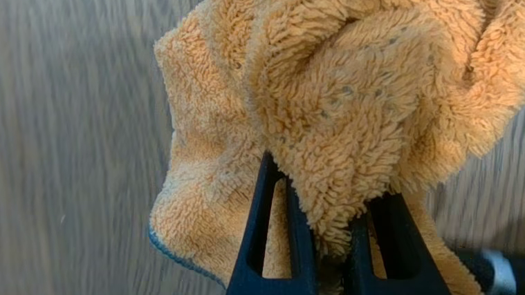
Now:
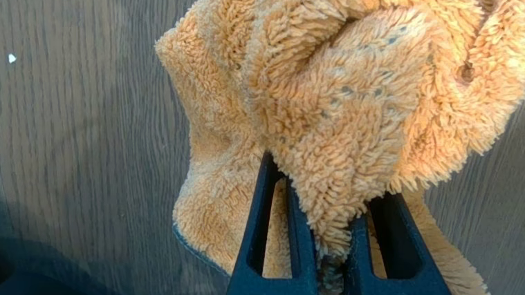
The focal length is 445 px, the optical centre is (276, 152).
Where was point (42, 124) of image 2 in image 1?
out of view
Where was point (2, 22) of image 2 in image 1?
out of view
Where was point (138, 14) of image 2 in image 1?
out of view
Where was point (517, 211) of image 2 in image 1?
out of view
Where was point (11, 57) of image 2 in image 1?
out of view
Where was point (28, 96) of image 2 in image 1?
out of view
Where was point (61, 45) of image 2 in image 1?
out of view
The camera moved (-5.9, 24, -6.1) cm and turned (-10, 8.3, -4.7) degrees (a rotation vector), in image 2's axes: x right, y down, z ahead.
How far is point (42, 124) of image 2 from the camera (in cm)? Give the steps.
Match in image 1: out of view, so can't triangulate
Estimated depth ≈ 42.8 cm
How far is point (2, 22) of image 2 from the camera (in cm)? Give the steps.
Match in image 1: out of view, so can't triangulate
Estimated depth ≈ 38.9 cm
